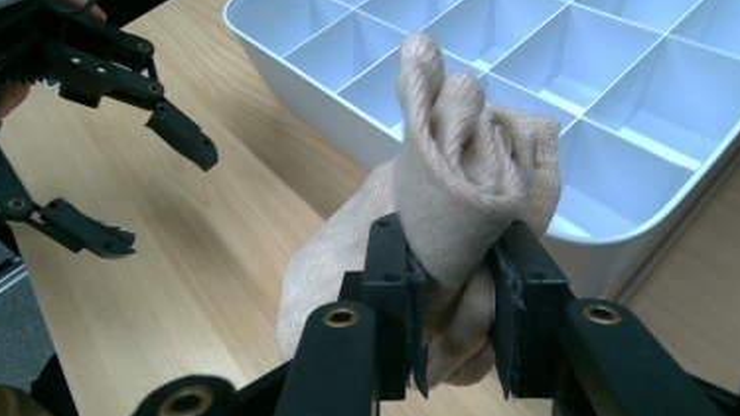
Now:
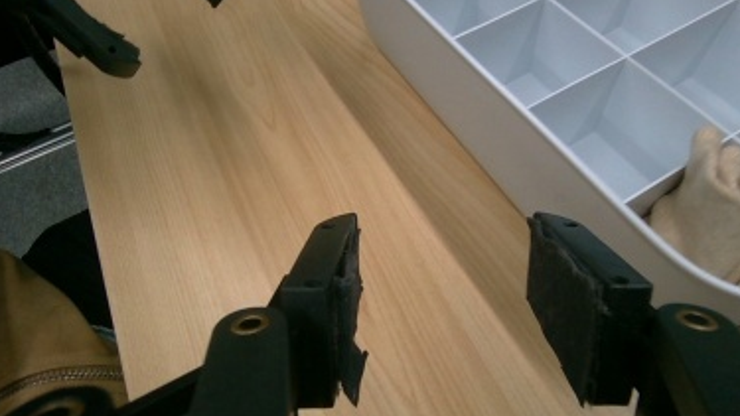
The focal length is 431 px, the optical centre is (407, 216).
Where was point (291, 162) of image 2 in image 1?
[228, 230]
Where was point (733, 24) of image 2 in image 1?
[572, 25]
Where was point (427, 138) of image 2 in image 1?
[345, 180]
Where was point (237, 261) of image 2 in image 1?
[192, 331]
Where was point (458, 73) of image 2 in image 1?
[345, 118]
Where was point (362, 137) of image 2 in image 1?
[288, 192]
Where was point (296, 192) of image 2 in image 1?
[237, 255]
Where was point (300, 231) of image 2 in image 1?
[246, 289]
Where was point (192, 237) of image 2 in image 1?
[147, 320]
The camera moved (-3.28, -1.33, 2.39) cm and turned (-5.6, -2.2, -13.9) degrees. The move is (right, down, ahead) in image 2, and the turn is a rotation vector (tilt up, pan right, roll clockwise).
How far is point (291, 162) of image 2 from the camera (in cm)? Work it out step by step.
Match in image 1: (228, 230)
Lens distortion: small
With the camera's turn undone = (228, 230) rotated by (5.6, 2.2, 13.9) degrees = (253, 147)
Disparity in x = 253 - 291 = -38 px
Pixels from centre = 253 - 407 = -154 px
Depth = (focal length · move right - pixels from centre · move ahead) / disparity = (431 · (-3.28) - (-154) · 2.39) / (-38) = (-1413.68 - (-368.06)) / (-38) = -1045.62 / (-38) = 27.5 cm
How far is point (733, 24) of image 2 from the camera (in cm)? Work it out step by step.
Match in image 1: (572, 25)
Lens distortion: small
With the camera's turn undone = (572, 25) rotated by (5.6, 2.2, 13.9) degrees = (649, 20)
Disparity in x = 649 - 733 = -84 px
Pixels from centre = 649 - 407 = 242 px
Depth = (focal length · move right - pixels from centre · move ahead) / disparity = (431 · (-3.28) - 242 · 2.39) / (-84) = (-1413.68 - 578.38) / (-84) = -1992.06 / (-84) = 23.7 cm
